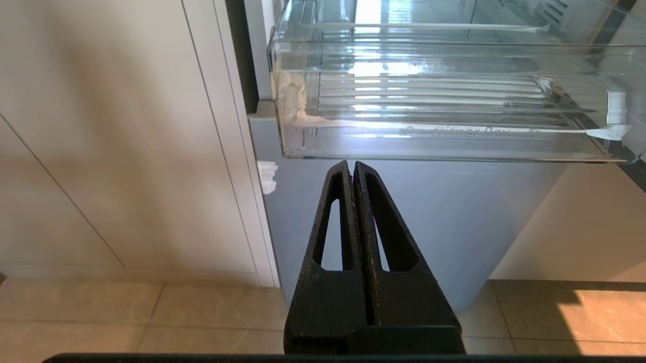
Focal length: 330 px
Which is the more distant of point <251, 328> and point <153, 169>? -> Between point <251, 328> and point <153, 169>, the greater distance from the camera belongs to point <251, 328>.
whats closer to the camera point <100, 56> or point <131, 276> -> Measured from the camera, the closer of point <100, 56> and point <131, 276> is point <100, 56>.
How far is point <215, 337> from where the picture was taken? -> The camera is separated from point <215, 337> by 41.7 inches.
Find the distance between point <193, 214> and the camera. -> From the lens, point <193, 214> is about 35.6 inches away.
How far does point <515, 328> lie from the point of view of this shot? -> Measured from the camera, point <515, 328> is 42.3 inches away.
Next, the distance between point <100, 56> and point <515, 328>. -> The segment joining point <100, 56> and point <515, 328> has a length of 53.2 inches.
